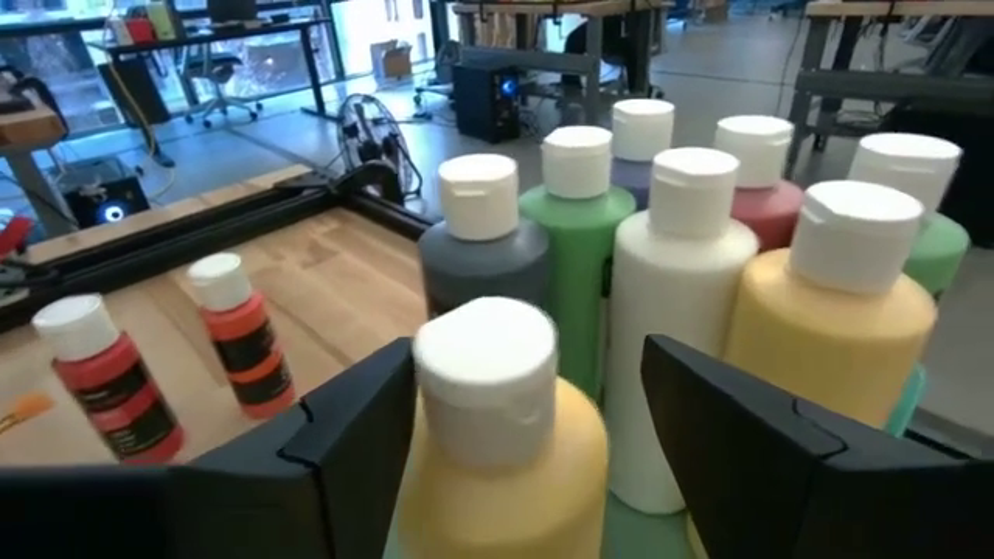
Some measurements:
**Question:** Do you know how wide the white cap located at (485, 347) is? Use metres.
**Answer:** About 0.024 m across.

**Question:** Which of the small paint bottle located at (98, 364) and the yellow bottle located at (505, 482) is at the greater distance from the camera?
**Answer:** The small paint bottle sits farther back.

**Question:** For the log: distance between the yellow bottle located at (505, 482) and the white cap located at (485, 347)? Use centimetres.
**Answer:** My estimate is 2.6 cm.

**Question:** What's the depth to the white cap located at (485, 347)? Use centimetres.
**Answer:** Approximately 9.3 cm.

